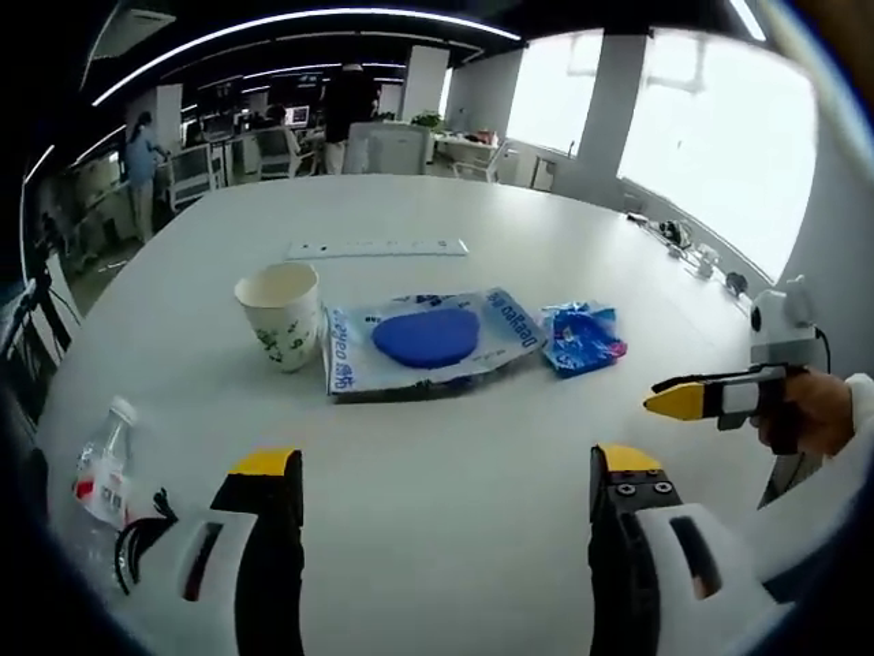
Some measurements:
Name the side of the blue tissue pack where the paper cup isn't, left or right.
Answer:
Right.
If the wrist camera were rolled a full turn about its viewing axis before the shot, which side of the blue tissue pack would the paper cup appear on, right or left?
Answer:
Left.
A robot reported the paper cup as the less distant object compared with the blue disc. Was that report accurate?
Answer:
Yes.
